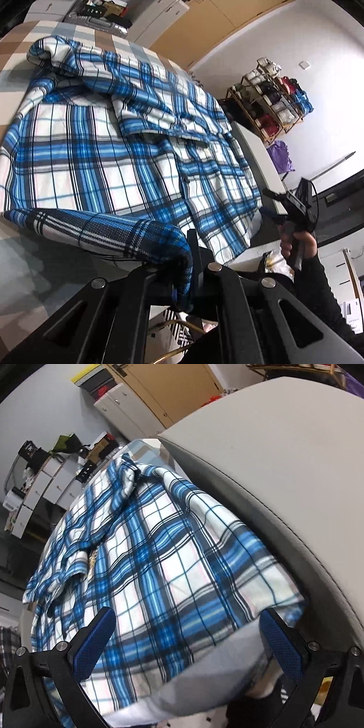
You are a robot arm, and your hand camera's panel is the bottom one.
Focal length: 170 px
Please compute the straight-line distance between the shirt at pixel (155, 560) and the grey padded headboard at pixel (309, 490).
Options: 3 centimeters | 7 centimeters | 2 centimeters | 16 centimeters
16 centimeters
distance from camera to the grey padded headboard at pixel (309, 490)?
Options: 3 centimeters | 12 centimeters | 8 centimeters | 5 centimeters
8 centimeters
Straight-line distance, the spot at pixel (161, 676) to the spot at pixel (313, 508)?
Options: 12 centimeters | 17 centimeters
17 centimeters
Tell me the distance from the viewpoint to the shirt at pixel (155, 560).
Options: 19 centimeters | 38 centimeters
19 centimeters
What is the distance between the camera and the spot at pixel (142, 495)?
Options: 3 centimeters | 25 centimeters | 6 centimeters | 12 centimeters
25 centimeters
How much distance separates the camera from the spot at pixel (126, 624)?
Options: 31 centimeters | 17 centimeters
17 centimeters
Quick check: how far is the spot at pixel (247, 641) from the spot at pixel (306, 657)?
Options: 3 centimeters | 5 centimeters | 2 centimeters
5 centimeters
